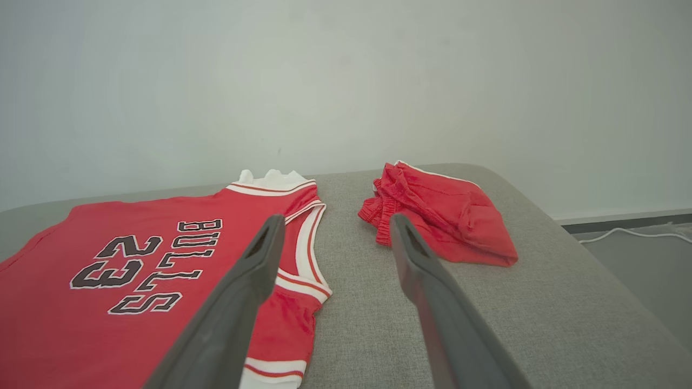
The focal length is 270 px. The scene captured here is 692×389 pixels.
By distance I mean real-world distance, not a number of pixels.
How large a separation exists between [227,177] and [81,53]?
374 mm

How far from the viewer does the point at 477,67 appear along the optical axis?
549 millimetres

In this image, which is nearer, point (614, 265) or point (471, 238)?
point (471, 238)

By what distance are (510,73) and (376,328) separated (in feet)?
1.952

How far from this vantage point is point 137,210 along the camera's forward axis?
402mm

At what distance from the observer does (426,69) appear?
0.548 metres

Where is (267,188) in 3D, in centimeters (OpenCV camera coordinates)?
(-12.1, -0.7, 41.7)

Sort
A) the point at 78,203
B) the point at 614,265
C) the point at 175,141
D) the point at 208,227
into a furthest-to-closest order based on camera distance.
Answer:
the point at 614,265, the point at 175,141, the point at 78,203, the point at 208,227

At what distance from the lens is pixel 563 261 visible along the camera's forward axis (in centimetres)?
29.0

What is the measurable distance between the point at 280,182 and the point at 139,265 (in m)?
0.231

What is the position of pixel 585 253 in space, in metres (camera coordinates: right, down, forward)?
(0.284, 0.072, 0.302)

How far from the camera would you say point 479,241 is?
272 millimetres

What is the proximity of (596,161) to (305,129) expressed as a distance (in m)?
0.760

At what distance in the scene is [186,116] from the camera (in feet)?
1.889

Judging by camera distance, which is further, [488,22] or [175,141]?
[175,141]

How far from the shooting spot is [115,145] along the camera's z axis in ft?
1.966

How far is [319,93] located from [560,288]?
1.677 feet

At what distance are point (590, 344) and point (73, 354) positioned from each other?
1.471ft

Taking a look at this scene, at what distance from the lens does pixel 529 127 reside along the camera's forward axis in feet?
2.030

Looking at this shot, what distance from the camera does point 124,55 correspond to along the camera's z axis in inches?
20.10

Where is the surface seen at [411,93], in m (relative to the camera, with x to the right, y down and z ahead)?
(0.144, -0.216, 0.571)

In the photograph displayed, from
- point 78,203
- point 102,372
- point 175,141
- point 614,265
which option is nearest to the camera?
point 102,372

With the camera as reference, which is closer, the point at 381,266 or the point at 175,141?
the point at 381,266
